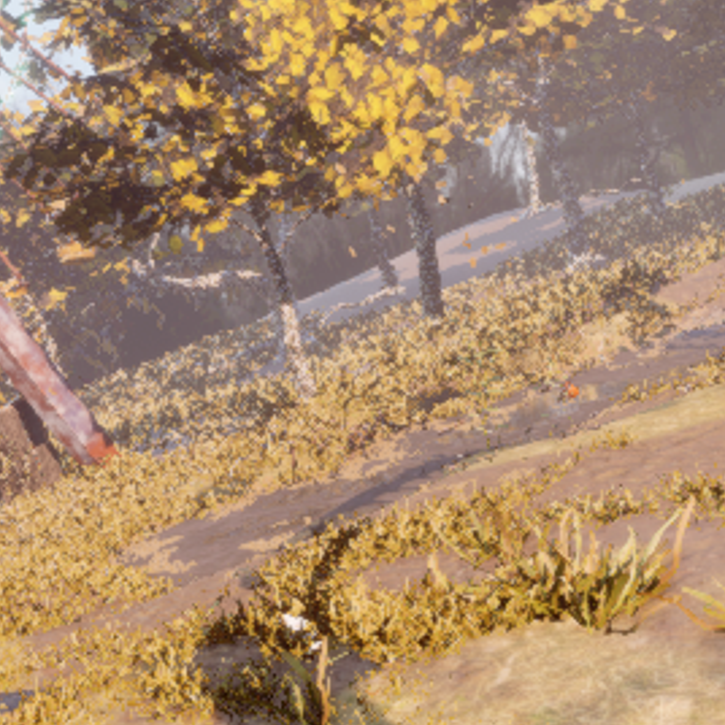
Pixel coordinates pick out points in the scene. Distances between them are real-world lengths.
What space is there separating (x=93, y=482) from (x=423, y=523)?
20.4 meters

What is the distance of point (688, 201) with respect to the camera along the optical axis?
2922 inches

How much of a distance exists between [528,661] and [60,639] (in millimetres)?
8263

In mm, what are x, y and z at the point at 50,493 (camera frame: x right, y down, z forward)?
(-11430, 4889, 30492)

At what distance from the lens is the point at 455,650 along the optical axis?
29.8 feet

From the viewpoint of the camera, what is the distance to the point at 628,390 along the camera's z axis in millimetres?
22700

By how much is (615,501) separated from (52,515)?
68.2 feet

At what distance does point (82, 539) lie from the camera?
2233cm

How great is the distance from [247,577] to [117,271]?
52572 mm

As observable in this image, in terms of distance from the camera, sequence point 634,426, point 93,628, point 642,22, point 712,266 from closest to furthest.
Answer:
point 93,628 → point 634,426 → point 712,266 → point 642,22

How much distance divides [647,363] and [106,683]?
71.2 feet

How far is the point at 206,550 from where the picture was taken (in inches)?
756

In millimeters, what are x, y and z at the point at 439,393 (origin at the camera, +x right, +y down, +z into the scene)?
(2603, 1350, 30892)

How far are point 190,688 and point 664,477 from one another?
24.3 ft

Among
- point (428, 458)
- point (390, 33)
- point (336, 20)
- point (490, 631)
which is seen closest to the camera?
point (490, 631)

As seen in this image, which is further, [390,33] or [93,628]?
[390,33]

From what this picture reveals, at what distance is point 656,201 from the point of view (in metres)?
72.3

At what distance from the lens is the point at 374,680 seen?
29.3 ft

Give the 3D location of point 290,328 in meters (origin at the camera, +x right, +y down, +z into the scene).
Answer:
(-2.56, -0.90, 30.41)

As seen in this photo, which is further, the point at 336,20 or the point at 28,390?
the point at 28,390

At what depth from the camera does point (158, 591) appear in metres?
15.6

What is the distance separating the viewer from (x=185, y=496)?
25.2m

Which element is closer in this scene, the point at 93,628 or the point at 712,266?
the point at 93,628
